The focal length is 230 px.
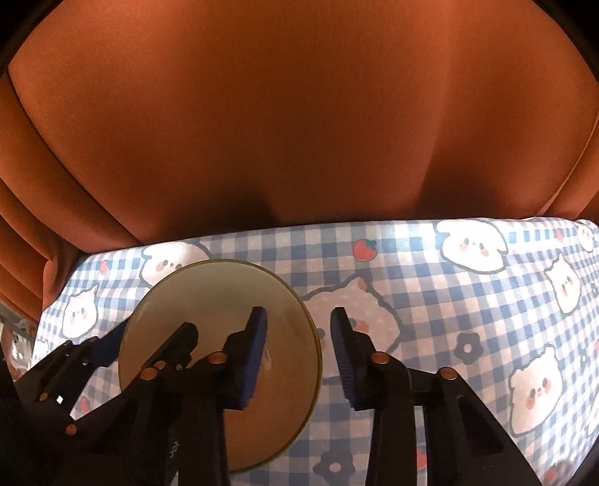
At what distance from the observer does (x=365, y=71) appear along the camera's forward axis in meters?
0.116

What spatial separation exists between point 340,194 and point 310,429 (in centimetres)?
20.1

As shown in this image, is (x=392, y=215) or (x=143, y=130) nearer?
(x=143, y=130)

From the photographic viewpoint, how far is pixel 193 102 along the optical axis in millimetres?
129

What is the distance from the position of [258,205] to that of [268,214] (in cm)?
1.6

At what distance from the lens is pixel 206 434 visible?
4.1 cm

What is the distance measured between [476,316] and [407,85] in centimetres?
20.0

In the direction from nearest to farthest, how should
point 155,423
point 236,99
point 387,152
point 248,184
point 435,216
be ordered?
point 155,423, point 236,99, point 387,152, point 248,184, point 435,216

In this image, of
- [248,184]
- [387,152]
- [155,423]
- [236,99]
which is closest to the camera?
[155,423]

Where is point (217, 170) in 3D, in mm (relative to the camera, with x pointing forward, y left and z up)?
(185, 71, 63)

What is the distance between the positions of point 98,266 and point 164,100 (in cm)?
27.1

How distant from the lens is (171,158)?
0.548ft

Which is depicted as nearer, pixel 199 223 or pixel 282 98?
pixel 282 98

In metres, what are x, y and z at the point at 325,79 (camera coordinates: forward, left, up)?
(0.123, -0.017, 0.108)

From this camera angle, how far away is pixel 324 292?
195 mm

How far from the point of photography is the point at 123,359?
10.0 centimetres

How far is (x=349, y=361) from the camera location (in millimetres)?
76

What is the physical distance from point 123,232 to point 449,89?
372 mm

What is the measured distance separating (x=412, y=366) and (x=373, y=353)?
0.347ft

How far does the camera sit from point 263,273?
0.131 m

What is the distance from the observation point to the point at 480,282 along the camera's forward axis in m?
0.178

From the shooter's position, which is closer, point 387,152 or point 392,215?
point 387,152

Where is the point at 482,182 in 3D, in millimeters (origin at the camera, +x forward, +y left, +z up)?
(184, -195, 68)
